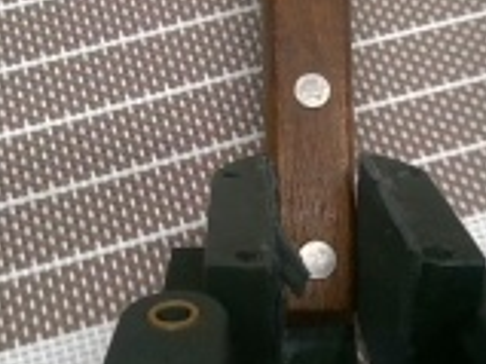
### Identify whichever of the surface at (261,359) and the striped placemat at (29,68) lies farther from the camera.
striped placemat at (29,68)

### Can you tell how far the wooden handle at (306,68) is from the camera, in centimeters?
10.3

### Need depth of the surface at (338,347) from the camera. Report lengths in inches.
3.7

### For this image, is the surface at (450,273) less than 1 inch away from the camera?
no

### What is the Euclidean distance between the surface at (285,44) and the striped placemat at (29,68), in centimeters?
5.2

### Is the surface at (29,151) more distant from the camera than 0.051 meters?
yes

